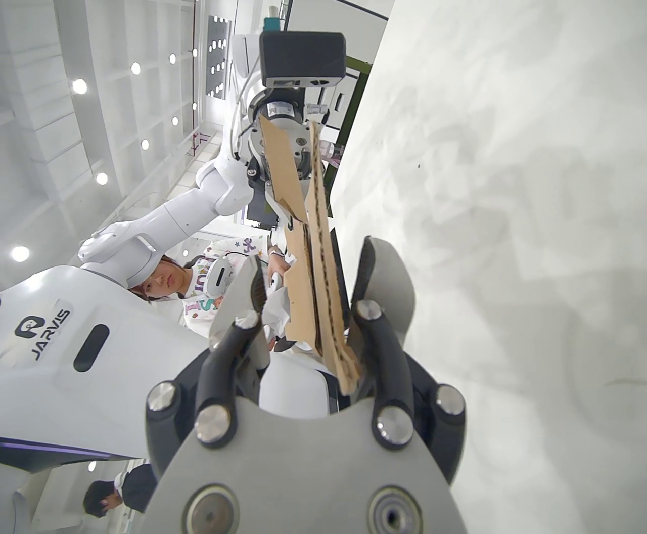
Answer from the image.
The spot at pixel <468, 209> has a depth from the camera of 22.0 cm.
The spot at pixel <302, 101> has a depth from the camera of 27.5 cm.
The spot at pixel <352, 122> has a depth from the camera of 111.2 cm.
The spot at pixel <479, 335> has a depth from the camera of 19.0 cm.
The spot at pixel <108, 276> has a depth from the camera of 44.8 cm.
